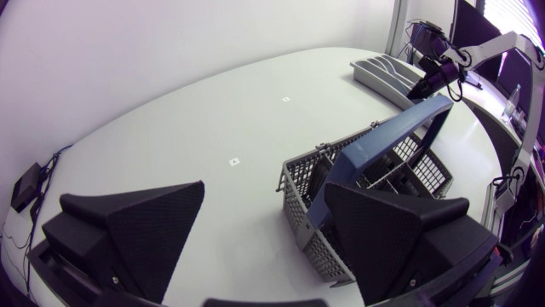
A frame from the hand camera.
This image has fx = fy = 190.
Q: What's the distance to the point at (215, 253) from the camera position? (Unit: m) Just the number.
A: 0.25
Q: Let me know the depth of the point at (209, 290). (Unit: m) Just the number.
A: 0.20
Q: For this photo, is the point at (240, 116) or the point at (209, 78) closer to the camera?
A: point at (240, 116)
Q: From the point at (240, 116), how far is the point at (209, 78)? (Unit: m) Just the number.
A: 0.25
